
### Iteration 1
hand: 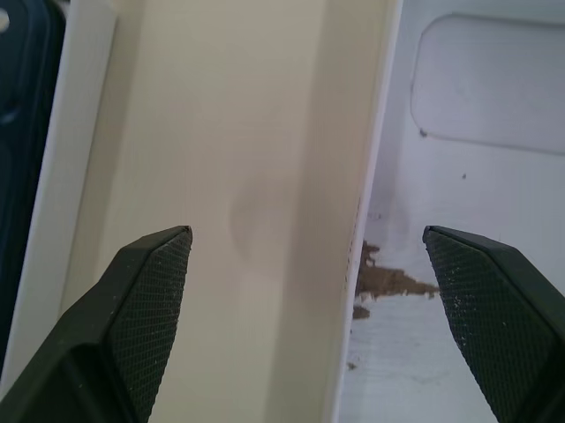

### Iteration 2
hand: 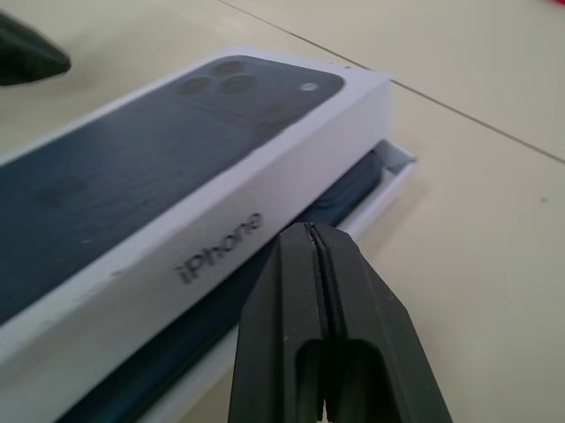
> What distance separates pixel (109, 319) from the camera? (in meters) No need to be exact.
The camera is 0.08 m from pixel (109, 319).
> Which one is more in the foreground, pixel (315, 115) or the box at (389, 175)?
Pixel (315, 115).
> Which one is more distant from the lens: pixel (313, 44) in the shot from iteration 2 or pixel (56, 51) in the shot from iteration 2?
Pixel (313, 44) in the shot from iteration 2 is further.
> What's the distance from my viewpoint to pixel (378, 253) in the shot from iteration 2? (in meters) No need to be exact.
That's 0.14 m.
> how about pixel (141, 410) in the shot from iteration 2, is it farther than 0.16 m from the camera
nope
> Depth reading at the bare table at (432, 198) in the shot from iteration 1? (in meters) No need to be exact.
About 0.13 m.
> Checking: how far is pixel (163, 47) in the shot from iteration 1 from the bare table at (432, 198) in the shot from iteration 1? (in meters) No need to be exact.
About 0.12 m.
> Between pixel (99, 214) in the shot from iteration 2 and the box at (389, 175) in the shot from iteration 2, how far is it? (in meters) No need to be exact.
Close to 0.11 m.
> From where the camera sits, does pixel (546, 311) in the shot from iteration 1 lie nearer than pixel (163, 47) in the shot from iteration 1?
yep
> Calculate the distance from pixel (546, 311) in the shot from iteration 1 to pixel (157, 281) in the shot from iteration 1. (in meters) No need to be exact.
I'd say 0.08 m.
